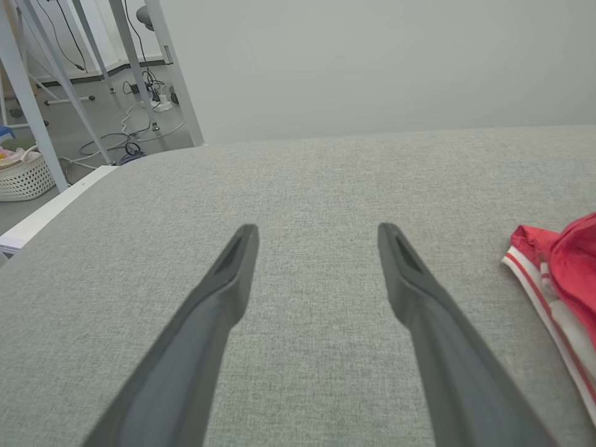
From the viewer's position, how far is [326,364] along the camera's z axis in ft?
0.574

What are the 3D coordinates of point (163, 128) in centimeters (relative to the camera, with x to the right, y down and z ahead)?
(-70.6, -50.6, 158.8)

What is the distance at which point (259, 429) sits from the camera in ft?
0.516

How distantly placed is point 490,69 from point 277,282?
1.928ft

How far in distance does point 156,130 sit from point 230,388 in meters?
1.648

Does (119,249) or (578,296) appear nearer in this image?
(578,296)

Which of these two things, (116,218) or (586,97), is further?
(586,97)

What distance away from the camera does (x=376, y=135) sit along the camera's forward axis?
1.295 ft

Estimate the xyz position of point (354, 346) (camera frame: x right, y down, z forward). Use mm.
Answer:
(34, 72, 179)

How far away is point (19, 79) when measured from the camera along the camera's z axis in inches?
32.15

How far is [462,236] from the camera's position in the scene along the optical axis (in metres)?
0.227

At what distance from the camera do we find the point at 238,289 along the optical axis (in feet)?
0.264

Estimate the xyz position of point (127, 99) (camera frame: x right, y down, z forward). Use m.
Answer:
(-1.185, -0.871, 2.081)

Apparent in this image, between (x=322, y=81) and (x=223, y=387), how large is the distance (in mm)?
569

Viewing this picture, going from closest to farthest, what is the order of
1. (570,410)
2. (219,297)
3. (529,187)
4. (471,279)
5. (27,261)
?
(219,297)
(570,410)
(471,279)
(529,187)
(27,261)

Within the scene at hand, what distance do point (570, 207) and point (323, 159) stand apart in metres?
0.233

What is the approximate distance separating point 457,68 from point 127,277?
24.50 inches

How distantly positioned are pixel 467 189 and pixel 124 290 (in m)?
0.301

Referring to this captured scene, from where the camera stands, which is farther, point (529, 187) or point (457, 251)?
point (529, 187)

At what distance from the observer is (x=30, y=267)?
0.285 m

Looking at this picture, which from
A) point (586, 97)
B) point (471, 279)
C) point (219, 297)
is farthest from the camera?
point (586, 97)

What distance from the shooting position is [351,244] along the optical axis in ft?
0.776

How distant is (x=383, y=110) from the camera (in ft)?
2.008
